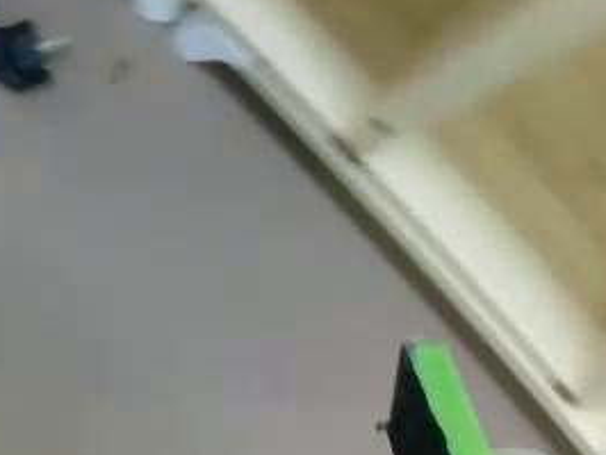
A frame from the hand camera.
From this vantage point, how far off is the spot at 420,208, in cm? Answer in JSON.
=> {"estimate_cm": 44.0}
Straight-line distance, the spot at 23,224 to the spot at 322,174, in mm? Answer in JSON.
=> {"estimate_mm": 179}
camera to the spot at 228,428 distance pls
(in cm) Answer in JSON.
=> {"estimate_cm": 45.5}
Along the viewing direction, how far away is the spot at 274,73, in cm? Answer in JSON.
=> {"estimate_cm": 42.9}
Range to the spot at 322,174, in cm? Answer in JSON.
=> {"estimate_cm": 49.8}
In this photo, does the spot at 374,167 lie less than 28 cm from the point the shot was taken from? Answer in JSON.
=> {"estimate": false}
